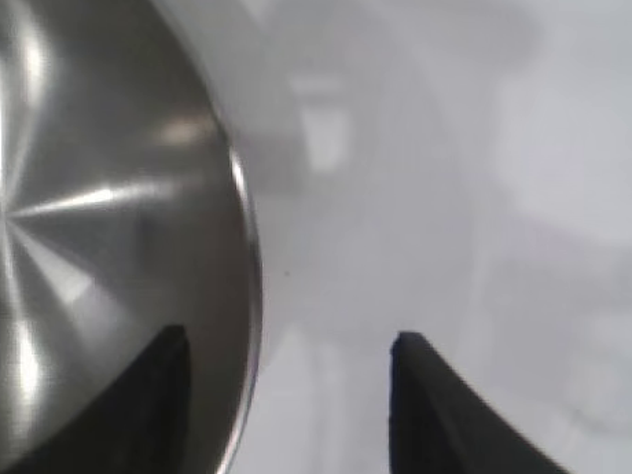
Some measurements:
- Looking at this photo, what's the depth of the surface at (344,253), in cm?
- 26.0 cm.
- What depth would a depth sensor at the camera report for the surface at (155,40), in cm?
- 25.5 cm.
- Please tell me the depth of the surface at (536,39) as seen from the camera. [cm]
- 24.0 cm.
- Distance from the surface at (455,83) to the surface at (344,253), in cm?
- 7.3 cm.
